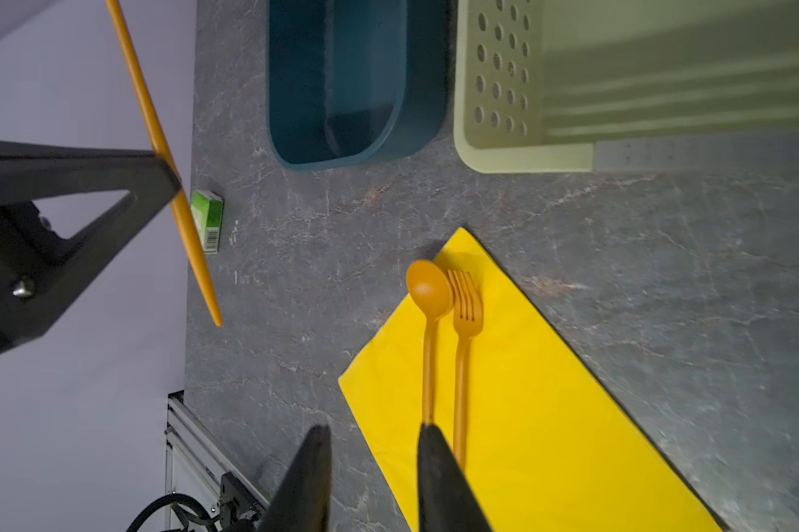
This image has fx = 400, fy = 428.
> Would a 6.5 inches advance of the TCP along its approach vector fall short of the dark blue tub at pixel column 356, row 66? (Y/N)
Y
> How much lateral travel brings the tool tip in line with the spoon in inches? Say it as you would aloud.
right: two inches
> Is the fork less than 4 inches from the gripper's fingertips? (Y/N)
N
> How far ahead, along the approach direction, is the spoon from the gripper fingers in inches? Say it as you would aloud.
seven inches
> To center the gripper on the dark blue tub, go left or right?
left
